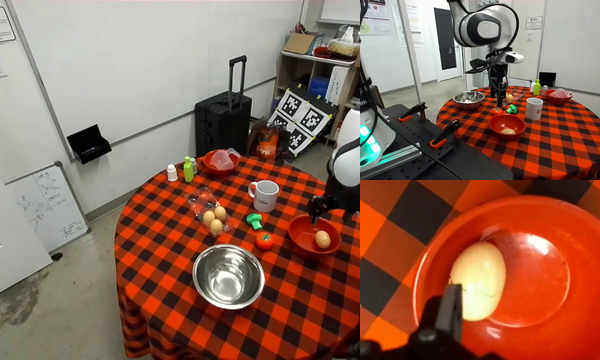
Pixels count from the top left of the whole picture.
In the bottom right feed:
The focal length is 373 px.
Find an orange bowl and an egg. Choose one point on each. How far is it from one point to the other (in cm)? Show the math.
Orange bowl: at (593, 275), depth ≈ 30.5 cm
Egg: at (481, 275), depth ≈ 28.7 cm
Offset across the image ≈ 9.1 cm
Depth offset = 30.5 - 28.7 = 1.8 cm
Distance = √(offset across the image² + depth offset²) = √(9.1² + 1.8²) = 9.3 cm
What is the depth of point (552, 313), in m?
0.34
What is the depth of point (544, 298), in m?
0.33
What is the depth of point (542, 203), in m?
0.25
